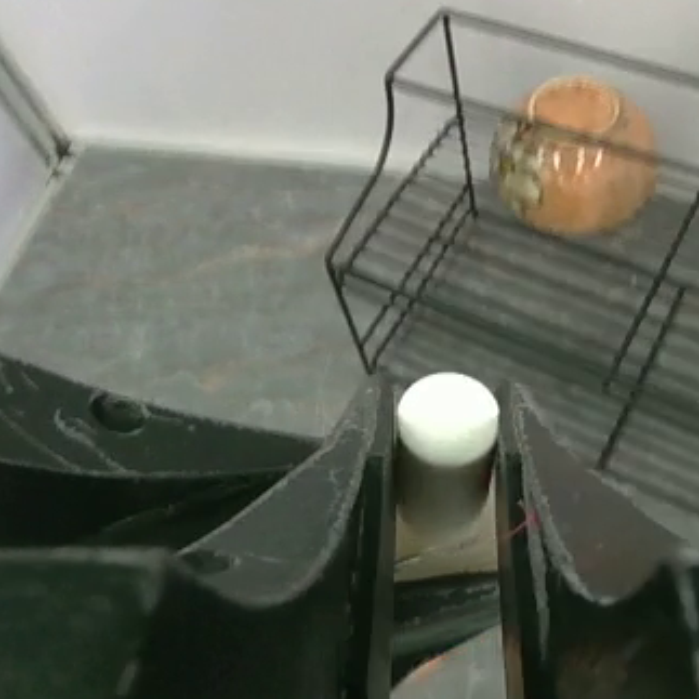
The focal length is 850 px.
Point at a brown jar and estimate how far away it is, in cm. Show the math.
Location: (565, 182)
Opposite edges: (521, 219), (630, 104)
Size in pixels = √((630 − 521)² + (219 − 104)²) = 158 px
Physical size ≈ 11.4 cm
Depth = focal length × physical size ÷ size in pixels = 850 × 11.4 ÷ 158 = 61.3 cm
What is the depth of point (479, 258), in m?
0.801
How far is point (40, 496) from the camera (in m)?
0.122
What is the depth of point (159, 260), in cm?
84.8
